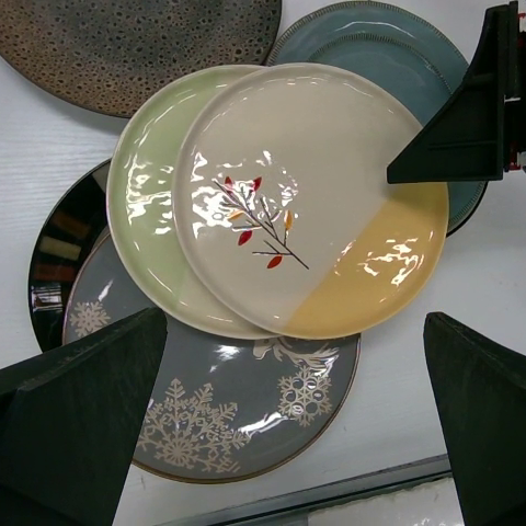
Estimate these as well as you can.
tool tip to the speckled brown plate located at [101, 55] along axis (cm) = 26.4
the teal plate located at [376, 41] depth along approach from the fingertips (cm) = 32.6
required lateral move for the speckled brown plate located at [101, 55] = left
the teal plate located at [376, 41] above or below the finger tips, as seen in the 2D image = above
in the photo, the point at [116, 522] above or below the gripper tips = below
